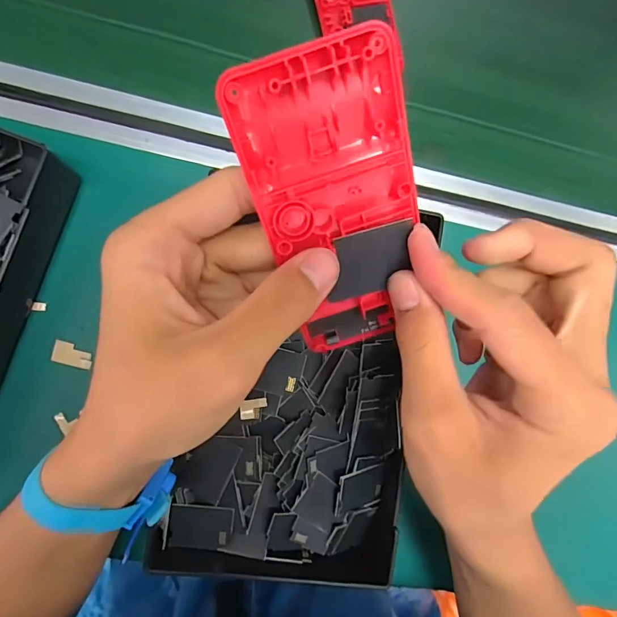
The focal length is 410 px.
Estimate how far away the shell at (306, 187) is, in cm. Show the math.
Edges: (287, 49), (385, 332)
Physical size ≈ 11.9 cm
Size in pixels = √((385 − 287)² + (332 − 49)²) = 299 px
Depth = focal length × physical size ÷ size in pixels = 410 × 11.9 ÷ 299 = 16.3 cm
